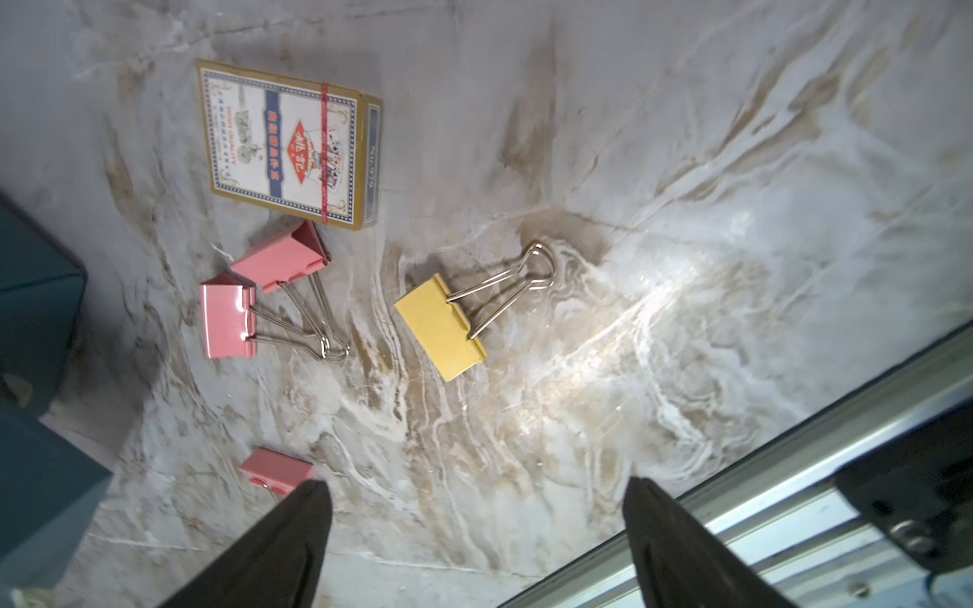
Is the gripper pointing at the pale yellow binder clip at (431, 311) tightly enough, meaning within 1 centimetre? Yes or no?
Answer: no
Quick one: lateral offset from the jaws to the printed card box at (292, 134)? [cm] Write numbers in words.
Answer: left: nine centimetres
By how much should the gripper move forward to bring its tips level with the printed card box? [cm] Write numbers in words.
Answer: eleven centimetres
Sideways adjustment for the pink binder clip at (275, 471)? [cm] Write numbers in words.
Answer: left: sixteen centimetres
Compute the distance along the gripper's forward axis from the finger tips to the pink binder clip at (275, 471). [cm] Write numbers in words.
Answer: eleven centimetres
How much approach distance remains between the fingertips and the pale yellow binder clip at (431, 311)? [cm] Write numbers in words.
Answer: ten centimetres
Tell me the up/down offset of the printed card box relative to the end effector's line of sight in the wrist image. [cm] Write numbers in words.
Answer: up: eight centimetres
